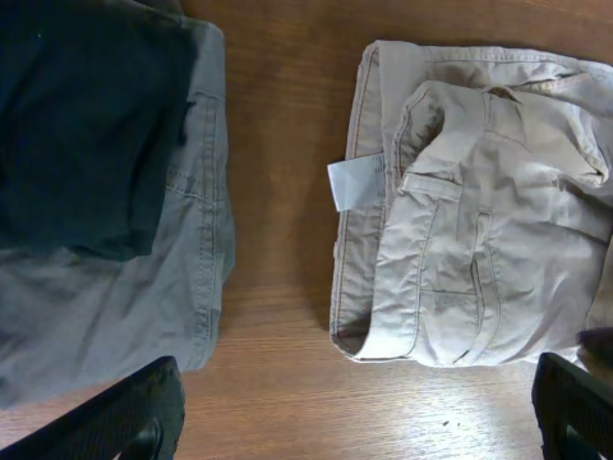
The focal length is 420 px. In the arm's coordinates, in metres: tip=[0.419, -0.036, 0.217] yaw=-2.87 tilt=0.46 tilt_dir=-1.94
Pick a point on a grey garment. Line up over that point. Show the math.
Grey garment: at (67, 318)
Going straight down, the gripper lands at: (275, 248)
Gap right in the picture ≈ -0.117 m
Gap up in the picture ≈ -0.026 m
Picture right, in the arm's axes = (cos(yaw), sin(yaw)) = (cos(-2.87), sin(-2.87)) = (-0.963, -0.268)
Picture up, in the arm's axes = (-sin(yaw), cos(yaw)) = (0.268, -0.963)
Move = gap right · picture right + gap up · picture up = -0.117 · (-0.963, -0.268) + (-0.026) · (0.268, -0.963) = (0.106, 0.056) m
Goal = tip + move = (0.419, -0.036) + (0.106, 0.056) = (0.525, 0.020) m
Length of the move = √(0.106² + 0.056²) = 0.120 m
Already lined up (within 0.02 m)? 0.120 ≥ 0.02, so no
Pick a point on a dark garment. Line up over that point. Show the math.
Dark garment: at (72, 68)
Going straight down, the gripper lands at: (275, 248)
Gap right in the picture ≈ -0.102 m
Gap up in the picture ≈ 0.101 m
Picture right, in the arm's axes = (cos(yaw), sin(yaw)) = (cos(-2.87), sin(-2.87)) = (-0.963, -0.268)
Picture up, in the arm's axes = (-sin(yaw), cos(yaw)) = (0.268, -0.963)
Move = gap right · picture right + gap up · picture up = -0.102 · (-0.963, -0.268) + 0.101 · (0.268, -0.963) = (0.125, -0.070) m
Goal = tip + move = (0.419, -0.036) + (0.125, -0.070) = (0.544, -0.106) m
Length of the move = √(0.125² + (-0.070)²) = 0.143 m
Already lined up (within 0.02 m)? 0.143 ≥ 0.02, so no
